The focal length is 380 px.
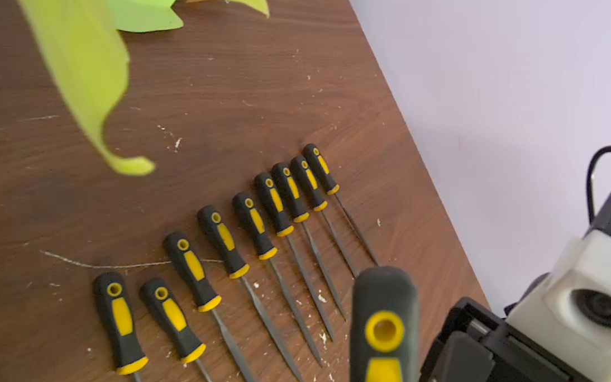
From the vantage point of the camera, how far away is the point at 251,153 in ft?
1.315

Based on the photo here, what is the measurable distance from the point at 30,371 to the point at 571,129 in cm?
68.7

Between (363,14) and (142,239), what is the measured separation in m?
0.589

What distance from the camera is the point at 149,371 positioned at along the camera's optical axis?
0.275 m

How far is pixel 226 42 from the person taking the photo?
434 mm

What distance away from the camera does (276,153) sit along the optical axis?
1.394 feet

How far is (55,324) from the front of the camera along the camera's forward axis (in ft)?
0.833

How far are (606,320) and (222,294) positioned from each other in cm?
27.5

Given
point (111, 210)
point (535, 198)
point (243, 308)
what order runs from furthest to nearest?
point (535, 198) → point (243, 308) → point (111, 210)

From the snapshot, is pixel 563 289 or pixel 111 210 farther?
pixel 111 210

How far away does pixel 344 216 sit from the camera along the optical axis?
1.536ft

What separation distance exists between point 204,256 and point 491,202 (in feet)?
1.742

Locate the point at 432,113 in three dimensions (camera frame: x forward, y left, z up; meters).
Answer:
(0.678, -0.241, 0.134)

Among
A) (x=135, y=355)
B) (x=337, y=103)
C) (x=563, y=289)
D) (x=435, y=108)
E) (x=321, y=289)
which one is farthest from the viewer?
(x=435, y=108)

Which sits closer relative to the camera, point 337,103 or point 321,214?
point 321,214

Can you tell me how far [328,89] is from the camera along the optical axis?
21.31 inches

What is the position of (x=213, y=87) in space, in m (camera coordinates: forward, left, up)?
(0.399, 0.087, 0.095)

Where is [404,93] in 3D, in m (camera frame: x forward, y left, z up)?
(0.702, -0.193, 0.173)

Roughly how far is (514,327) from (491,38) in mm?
565

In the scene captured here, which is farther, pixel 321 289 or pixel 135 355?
pixel 321 289

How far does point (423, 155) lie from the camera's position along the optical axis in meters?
0.703

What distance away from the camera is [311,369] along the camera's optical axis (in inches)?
14.07

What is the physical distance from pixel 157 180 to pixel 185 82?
0.332 ft
